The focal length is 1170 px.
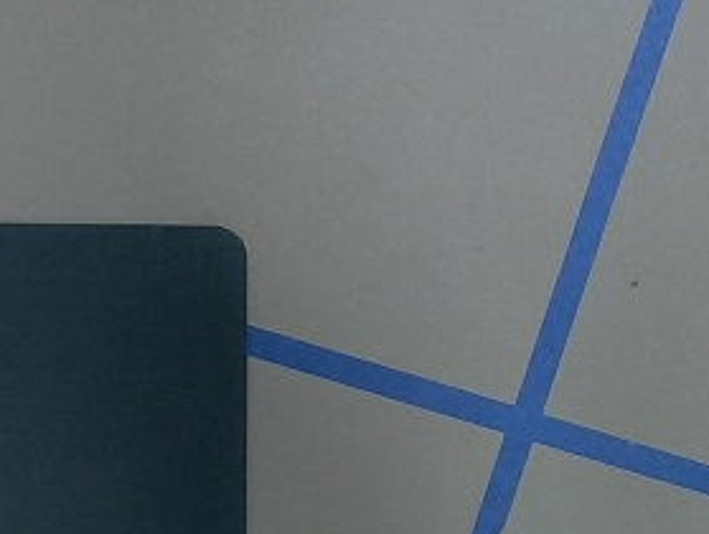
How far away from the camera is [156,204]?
1.274 ft

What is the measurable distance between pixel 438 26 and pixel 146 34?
0.095m

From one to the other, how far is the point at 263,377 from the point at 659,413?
0.136 meters

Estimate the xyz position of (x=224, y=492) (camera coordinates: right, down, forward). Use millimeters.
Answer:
(-43, 75, 398)

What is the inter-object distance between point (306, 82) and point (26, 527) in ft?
0.570

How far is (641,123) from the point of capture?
1.274 feet

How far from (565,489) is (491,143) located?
12.1 centimetres

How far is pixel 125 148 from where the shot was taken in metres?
0.386

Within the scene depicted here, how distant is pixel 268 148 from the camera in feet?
1.270

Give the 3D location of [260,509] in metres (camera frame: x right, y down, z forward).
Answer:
(-0.031, 0.082, 0.400)

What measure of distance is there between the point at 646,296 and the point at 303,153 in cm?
12.5

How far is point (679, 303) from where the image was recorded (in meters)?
0.395

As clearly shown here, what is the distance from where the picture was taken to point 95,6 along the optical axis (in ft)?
1.251

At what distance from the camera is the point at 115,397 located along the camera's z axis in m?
0.394

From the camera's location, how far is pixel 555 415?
1.306 feet

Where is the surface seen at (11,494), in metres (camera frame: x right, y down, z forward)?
(-0.113, 0.075, 0.396)

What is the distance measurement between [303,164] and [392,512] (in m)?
0.122

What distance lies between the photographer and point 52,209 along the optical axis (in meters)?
0.388
